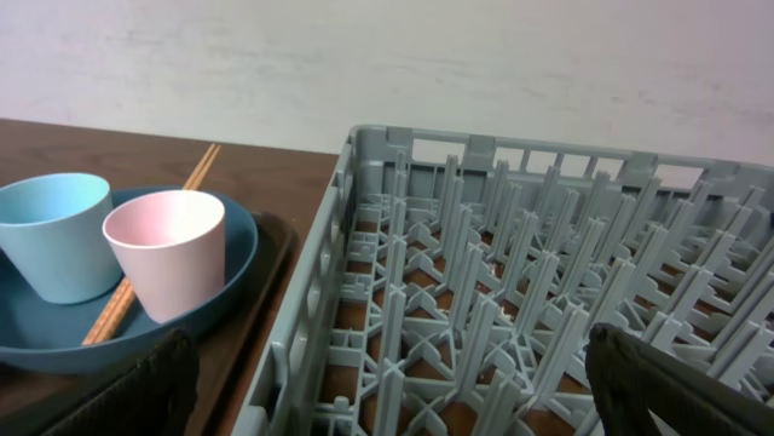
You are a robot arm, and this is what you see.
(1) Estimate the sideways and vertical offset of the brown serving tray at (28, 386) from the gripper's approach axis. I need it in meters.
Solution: The gripper should go 0.229 meters to the left and 0.133 meters down.
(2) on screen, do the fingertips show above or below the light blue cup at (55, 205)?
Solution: In the photo, the fingertips are below the light blue cup at (55, 205).
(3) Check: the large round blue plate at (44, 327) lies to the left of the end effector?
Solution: Yes.
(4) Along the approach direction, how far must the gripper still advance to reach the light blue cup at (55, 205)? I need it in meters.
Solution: Around 0.206 meters forward.
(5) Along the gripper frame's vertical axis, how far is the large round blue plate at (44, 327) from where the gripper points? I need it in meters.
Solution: Move 0.122 meters down.
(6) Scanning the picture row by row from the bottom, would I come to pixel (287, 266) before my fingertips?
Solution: No.
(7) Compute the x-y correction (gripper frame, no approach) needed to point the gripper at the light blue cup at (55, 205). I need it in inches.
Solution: The sideways and vertical offset from the gripper's axis to the light blue cup at (55, 205) is 10.2 inches to the left and 1.8 inches down.
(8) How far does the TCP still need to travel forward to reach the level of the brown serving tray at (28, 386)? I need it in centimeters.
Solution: About 10.9 centimeters, forward only.
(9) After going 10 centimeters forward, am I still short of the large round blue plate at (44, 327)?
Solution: Yes.
